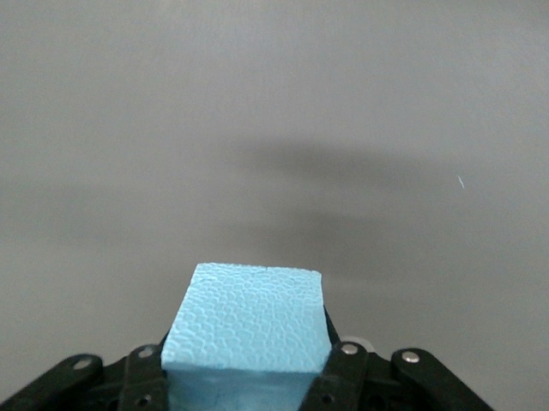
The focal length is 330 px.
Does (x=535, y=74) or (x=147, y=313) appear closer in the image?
(x=535, y=74)

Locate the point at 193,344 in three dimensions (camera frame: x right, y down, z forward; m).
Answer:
(-0.028, 0.045, 0.110)

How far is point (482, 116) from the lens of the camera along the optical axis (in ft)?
1.147

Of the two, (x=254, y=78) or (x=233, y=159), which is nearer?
(x=254, y=78)

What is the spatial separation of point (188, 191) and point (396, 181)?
23.4 centimetres

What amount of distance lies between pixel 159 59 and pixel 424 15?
0.841 ft

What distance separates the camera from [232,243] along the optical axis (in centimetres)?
39.8

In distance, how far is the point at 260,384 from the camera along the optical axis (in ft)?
0.345

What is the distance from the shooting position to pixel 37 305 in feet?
1.390

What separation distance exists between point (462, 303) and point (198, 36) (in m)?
0.452

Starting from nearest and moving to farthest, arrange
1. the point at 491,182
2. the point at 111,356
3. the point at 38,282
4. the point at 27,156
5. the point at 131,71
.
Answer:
the point at 131,71 → the point at 27,156 → the point at 491,182 → the point at 38,282 → the point at 111,356

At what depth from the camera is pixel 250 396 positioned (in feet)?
0.352

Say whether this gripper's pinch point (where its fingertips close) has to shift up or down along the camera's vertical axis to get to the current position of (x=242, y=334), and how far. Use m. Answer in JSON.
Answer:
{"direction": "up", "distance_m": 0.019}

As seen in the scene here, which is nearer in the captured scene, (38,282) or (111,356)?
(38,282)

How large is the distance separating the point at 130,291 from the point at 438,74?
0.433m

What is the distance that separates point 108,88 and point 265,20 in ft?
0.553

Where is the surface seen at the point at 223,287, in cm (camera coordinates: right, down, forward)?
(-2.2, 3.2, 13.6)

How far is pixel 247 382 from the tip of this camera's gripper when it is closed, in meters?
0.060

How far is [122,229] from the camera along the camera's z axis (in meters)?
0.388

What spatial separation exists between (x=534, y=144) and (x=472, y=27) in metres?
0.148

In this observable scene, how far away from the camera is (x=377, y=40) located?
320mm

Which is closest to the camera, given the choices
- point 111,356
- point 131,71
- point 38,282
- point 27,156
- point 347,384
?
point 347,384

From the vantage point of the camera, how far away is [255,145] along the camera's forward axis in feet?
1.164

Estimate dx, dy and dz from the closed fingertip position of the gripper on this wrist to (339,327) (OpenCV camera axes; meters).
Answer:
(0.094, 0.098, 0.285)

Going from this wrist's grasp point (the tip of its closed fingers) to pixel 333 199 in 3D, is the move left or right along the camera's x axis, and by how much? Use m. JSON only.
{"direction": "right", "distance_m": 0.074}

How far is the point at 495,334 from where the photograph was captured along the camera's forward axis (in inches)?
18.17

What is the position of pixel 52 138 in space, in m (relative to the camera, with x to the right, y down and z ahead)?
(-0.236, -0.075, 0.347)
